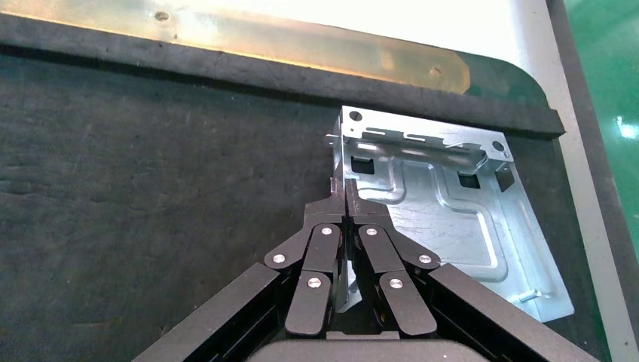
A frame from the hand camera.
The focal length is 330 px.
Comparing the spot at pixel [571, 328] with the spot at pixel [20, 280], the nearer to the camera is the spot at pixel [20, 280].
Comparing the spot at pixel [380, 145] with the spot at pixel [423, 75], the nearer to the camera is the spot at pixel [380, 145].
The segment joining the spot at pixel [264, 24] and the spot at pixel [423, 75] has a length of 0.12 m.
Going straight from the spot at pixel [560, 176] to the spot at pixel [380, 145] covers 0.17 m.
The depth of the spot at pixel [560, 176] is 0.26 m.
